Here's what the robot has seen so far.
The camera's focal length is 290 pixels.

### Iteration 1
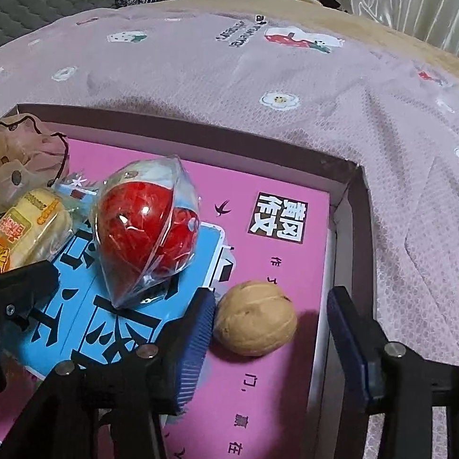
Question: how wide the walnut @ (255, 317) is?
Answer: approximately 3.3 cm


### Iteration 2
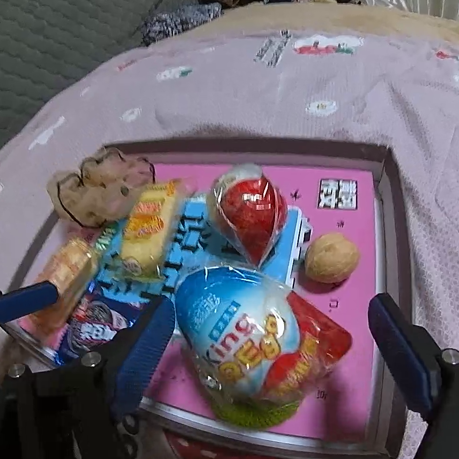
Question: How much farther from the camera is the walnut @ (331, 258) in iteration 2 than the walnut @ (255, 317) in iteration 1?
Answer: 6.2 cm

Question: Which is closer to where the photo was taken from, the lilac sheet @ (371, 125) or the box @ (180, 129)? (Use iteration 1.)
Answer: the box

